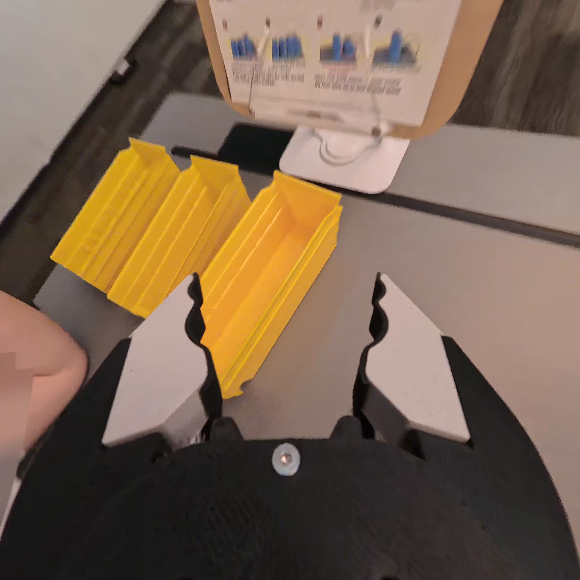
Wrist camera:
Operator: From where this photo was taken, how far away is pixel (x=369, y=111) in inches?
Robot: 11.7
Operator: Who's closer to the camera, pixel (x=311, y=432) or pixel (x=185, y=417)?
Robot: pixel (x=185, y=417)
Operator: Of pixel (x=549, y=370) and pixel (x=191, y=11), is the latter farther from the camera? True or false?
Robot: true
Operator: How much distance separates the camera from pixel (x=491, y=381) in inches?
Robot: 12.2
Operator: Determine the distance from pixel (x=549, y=370) to pixel (x=491, y=381). Report lengths in inches.
Robot: 2.6
Operator: what's the real distance pixel (x=185, y=417) to pixel (x=191, y=11)
Report lengths in inches.
Robot: 140.2
Operator: Now find how far pixel (x=311, y=432) is from pixel (x=133, y=132). Report lengths in inches.
Robot: 99.5
Operator: What is the depth value of pixel (x=133, y=132) in inches?
Robot: 76.8
